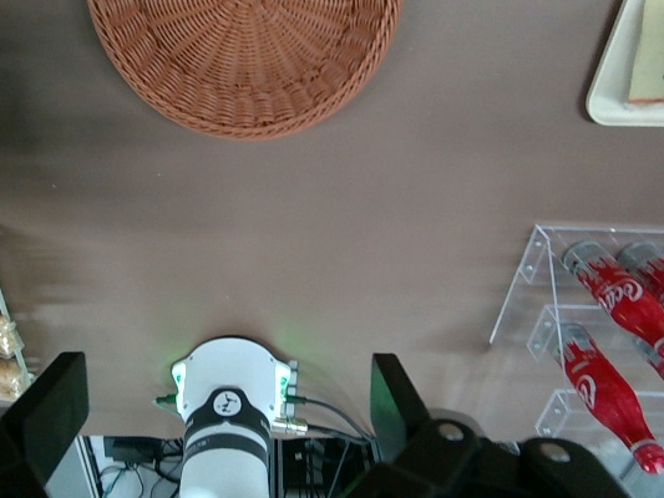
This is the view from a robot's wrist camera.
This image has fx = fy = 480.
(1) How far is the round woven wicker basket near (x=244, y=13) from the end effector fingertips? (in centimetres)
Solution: 41.1 centimetres
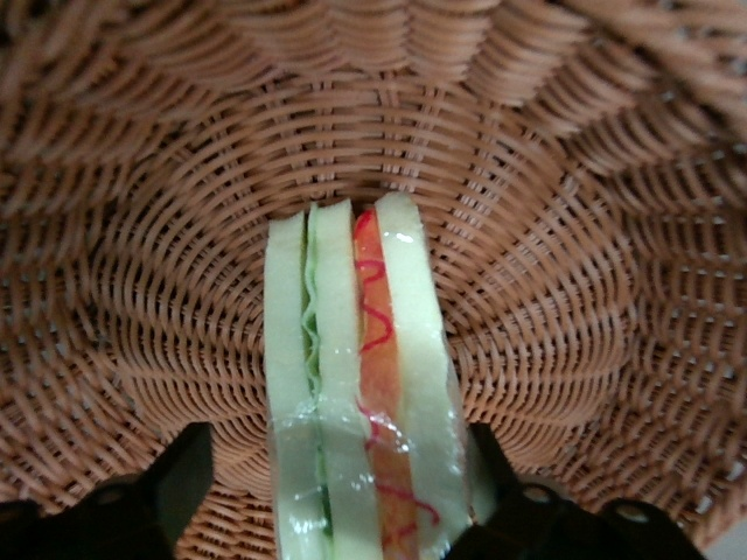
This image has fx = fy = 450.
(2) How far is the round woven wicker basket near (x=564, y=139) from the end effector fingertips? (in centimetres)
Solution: 12.2 centimetres
